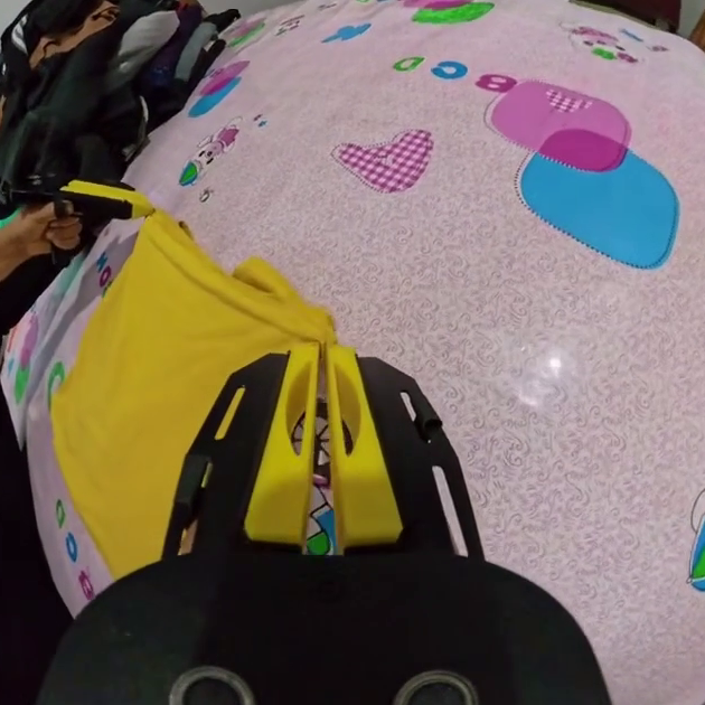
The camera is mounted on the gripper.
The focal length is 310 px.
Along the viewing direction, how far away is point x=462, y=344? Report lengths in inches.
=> 6.9
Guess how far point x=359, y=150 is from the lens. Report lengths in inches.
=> 9.5
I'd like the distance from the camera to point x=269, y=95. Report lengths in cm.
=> 33.9
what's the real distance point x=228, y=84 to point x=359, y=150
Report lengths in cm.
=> 42.5
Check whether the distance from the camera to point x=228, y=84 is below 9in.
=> no
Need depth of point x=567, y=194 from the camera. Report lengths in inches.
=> 6.8
